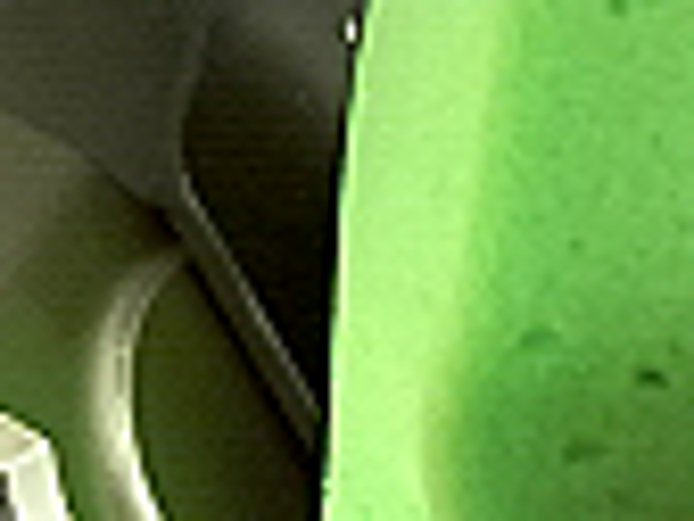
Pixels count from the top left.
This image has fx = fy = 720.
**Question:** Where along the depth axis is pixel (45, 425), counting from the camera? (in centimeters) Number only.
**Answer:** 15

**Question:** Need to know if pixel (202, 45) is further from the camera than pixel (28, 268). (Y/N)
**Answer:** Y

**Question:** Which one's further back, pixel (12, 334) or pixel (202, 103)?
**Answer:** pixel (202, 103)

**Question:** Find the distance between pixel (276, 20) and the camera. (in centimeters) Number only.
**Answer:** 21

